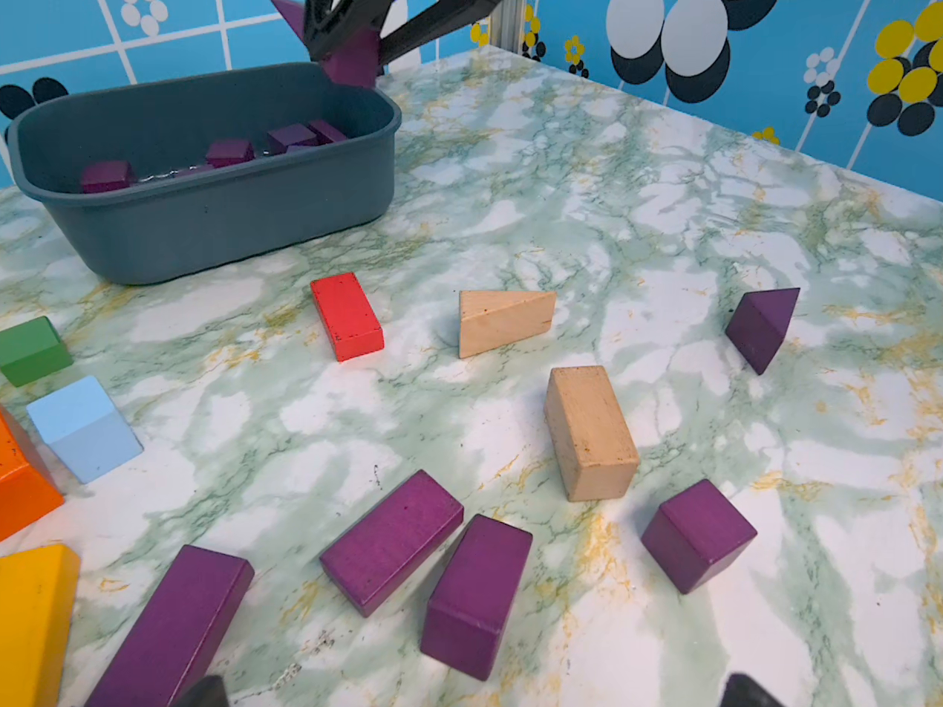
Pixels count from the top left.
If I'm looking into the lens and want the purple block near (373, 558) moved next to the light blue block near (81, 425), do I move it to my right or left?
right
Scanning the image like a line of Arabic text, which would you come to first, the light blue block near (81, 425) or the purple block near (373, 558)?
the purple block
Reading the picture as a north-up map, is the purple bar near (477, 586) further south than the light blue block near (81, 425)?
yes
